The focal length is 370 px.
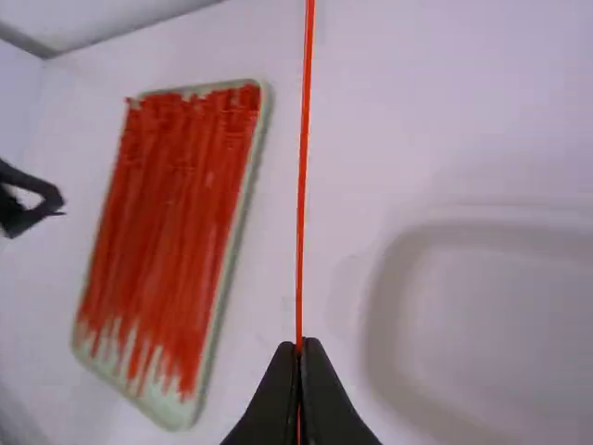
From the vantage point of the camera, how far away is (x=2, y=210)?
0.845ft

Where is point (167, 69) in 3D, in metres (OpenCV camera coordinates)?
(-0.181, -0.218, 0.501)

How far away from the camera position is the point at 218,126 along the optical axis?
1.326 ft

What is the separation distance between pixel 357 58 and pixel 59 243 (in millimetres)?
539

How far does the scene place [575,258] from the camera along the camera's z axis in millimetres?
211

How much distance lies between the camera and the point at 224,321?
36.2 centimetres

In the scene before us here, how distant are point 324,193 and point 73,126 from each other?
1.779ft

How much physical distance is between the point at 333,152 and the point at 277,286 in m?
0.132

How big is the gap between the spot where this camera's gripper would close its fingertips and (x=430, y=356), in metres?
0.187

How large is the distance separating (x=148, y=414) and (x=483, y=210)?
0.392 metres

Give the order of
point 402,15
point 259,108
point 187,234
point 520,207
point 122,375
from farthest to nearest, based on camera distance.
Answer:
point 122,375 → point 187,234 → point 259,108 → point 402,15 → point 520,207

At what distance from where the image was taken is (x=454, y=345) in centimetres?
24.3

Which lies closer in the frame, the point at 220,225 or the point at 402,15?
the point at 402,15

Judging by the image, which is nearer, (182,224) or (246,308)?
(246,308)

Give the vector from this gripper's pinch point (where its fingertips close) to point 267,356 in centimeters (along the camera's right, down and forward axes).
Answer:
(-2.8, 8.2, 23.2)

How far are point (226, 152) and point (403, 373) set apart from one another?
271 mm

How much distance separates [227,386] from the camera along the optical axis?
1.135 ft

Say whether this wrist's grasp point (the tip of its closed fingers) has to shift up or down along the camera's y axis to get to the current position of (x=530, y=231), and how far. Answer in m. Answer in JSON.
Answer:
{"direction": "up", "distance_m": 0.032}

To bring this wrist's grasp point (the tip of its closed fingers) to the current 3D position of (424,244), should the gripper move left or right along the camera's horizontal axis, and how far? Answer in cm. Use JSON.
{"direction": "right", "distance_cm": 8.9}

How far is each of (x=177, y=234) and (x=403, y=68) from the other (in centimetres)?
28.9

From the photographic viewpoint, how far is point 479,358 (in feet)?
0.764

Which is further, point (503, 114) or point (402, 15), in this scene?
point (402, 15)

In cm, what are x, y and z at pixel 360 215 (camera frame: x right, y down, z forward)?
(5.2, -0.9, 30.0)

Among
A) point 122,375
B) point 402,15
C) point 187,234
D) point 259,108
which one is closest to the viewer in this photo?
point 402,15

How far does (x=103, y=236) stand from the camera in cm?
50.2

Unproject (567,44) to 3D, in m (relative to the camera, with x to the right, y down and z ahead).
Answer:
(0.179, -0.121, 0.239)

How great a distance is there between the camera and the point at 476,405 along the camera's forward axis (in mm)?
228
